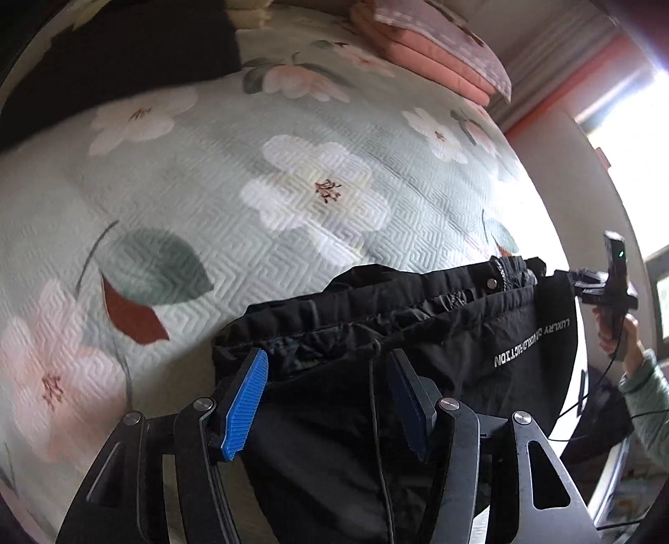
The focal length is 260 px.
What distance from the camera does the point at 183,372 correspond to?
199mm

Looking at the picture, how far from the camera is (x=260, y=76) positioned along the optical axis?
0.359 m

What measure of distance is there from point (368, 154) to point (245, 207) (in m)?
0.230

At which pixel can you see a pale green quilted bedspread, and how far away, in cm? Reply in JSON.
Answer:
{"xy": [292, 175], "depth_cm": 31.1}

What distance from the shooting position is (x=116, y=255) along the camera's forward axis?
0.198 metres

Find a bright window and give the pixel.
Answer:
[627,125]

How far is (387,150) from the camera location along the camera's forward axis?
40.5 centimetres

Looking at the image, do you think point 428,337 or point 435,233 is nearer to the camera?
point 428,337

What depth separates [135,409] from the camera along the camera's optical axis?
0.166m

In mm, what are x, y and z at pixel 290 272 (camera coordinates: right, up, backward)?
(-42, 13, -267)

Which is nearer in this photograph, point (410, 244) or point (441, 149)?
point (410, 244)

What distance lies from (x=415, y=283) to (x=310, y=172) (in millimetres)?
215

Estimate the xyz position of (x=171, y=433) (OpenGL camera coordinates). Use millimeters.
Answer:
(-53, -50, -63)

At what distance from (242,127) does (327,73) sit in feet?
1.043

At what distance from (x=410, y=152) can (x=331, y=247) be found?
29.5 centimetres

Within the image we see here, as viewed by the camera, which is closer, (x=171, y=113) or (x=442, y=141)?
(x=171, y=113)

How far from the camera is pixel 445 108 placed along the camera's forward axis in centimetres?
64.0

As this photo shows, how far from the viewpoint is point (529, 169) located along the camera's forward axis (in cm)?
123.6

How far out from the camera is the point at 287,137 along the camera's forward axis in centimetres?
33.0
